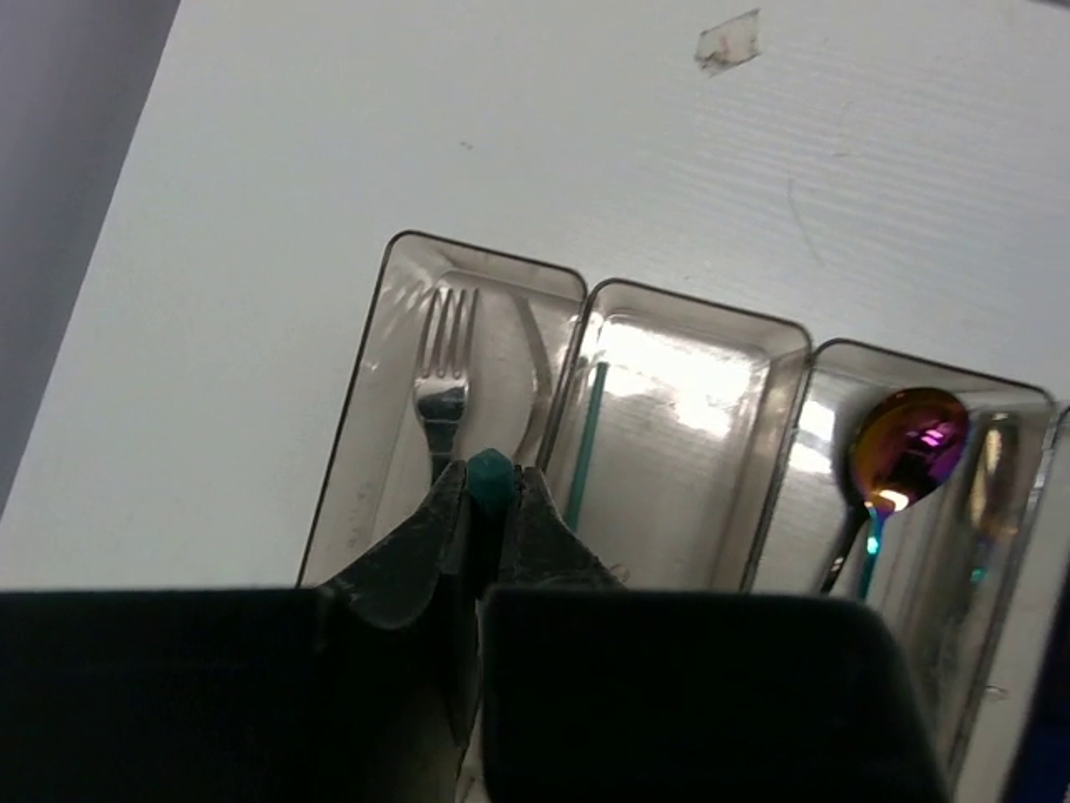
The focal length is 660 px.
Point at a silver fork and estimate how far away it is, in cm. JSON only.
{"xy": [443, 380], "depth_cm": 28.4}
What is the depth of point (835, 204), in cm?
27.6
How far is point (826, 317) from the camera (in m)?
0.276
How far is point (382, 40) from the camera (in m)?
0.312
